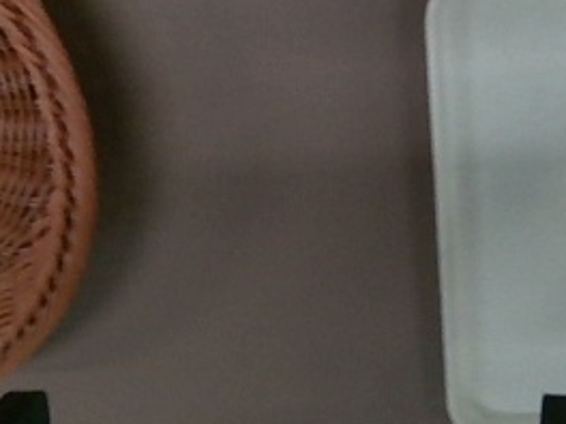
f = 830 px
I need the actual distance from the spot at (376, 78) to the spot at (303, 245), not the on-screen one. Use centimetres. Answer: ~9.6 centimetres.
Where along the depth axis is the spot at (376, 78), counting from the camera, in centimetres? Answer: ~38.1 centimetres.
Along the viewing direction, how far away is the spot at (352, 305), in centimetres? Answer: ~43.5 centimetres.
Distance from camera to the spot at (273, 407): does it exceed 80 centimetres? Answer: No.
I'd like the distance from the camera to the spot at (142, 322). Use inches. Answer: ~18.3 inches.
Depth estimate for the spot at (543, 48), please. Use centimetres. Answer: ~35.8 centimetres.
